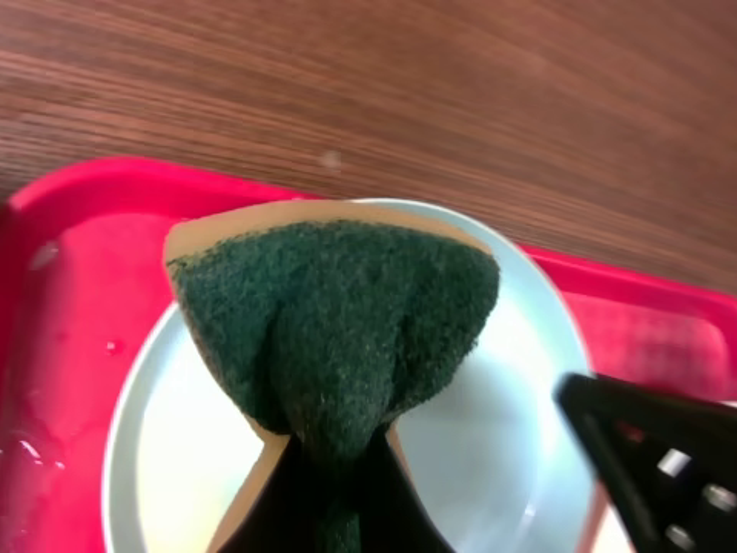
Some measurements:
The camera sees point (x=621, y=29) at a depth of 281mm.
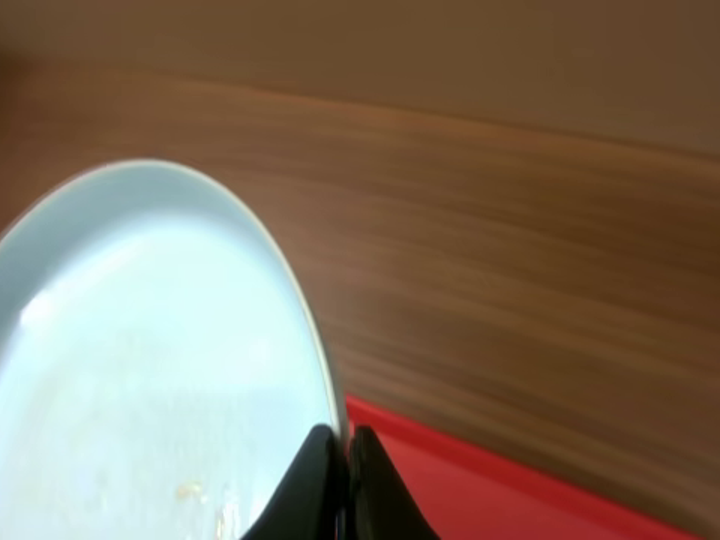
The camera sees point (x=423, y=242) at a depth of 400mm.
